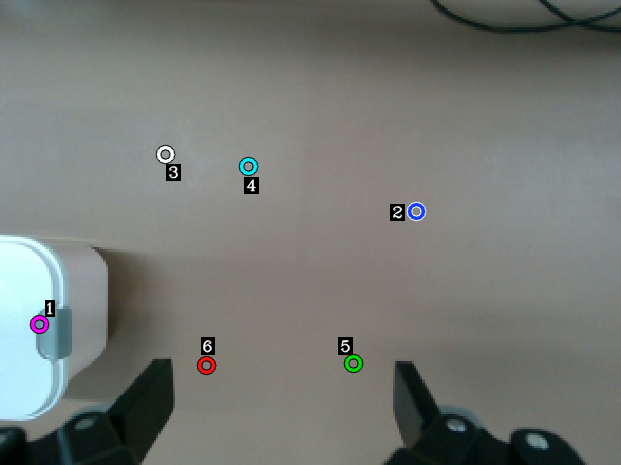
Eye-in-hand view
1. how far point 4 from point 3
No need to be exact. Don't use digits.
one hundred thirty-seven millimetres
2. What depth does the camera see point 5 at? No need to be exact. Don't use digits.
six hundred three millimetres
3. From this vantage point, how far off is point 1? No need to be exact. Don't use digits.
four hundred fifty-two millimetres
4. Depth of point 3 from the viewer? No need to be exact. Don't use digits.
six hundred millimetres
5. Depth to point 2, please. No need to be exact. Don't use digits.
five hundred eighty-three millimetres
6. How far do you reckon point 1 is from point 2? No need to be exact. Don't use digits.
five hundred thirty-one millimetres
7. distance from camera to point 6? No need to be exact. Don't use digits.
six hundred seventeen millimetres
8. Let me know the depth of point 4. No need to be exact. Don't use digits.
five hundred ninety-three millimetres
